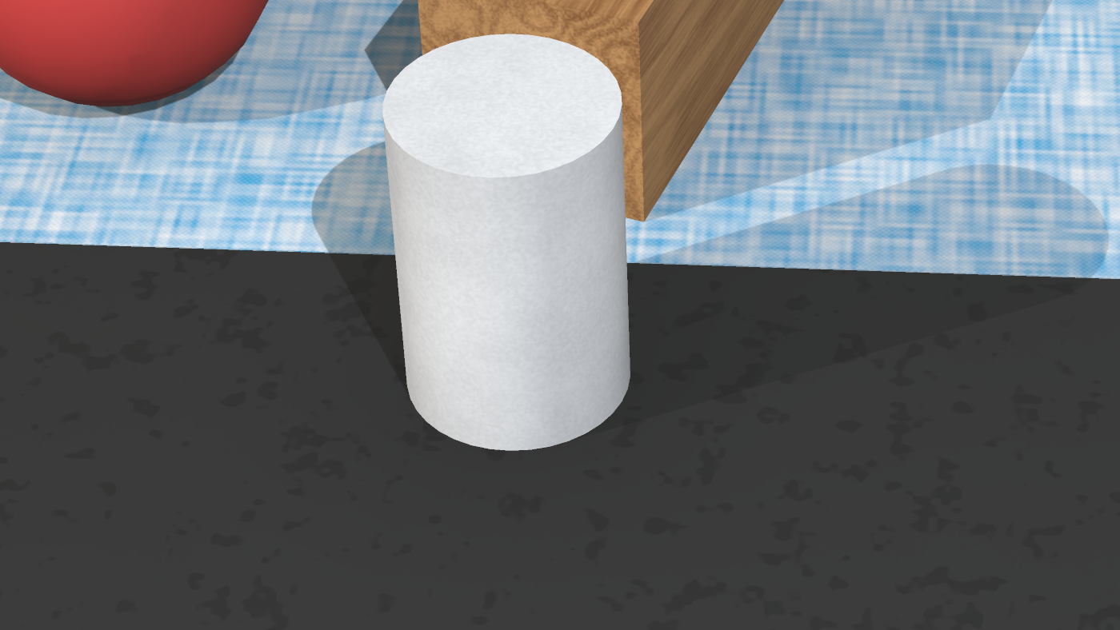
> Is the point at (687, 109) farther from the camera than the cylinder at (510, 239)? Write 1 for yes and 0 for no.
1
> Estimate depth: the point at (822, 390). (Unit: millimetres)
That's 555 mm.
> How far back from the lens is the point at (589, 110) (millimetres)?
It's about 522 mm away.
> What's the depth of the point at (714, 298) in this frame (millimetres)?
Around 575 mm.
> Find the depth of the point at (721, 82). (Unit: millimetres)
Roughly 616 mm.
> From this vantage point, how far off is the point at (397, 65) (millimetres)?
It's 631 mm away.
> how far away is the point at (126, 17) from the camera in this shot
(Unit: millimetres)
589 mm, roughly.
